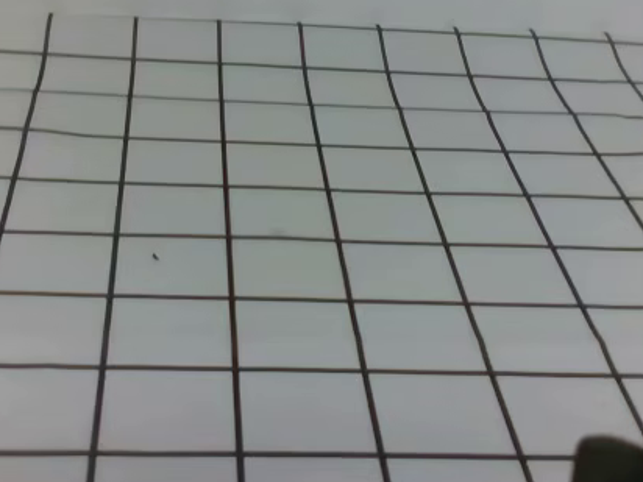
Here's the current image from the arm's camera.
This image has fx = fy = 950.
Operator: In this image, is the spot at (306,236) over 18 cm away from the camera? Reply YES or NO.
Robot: YES
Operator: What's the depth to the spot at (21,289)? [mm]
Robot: Estimated at 378 mm.
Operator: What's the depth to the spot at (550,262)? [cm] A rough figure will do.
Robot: That's 46 cm.
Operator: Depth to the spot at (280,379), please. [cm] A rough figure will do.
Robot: The spot at (280,379) sits about 37 cm away.
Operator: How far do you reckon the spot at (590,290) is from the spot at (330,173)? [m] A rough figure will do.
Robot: Estimated: 0.14 m.
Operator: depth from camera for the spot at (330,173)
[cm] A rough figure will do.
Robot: 49 cm.
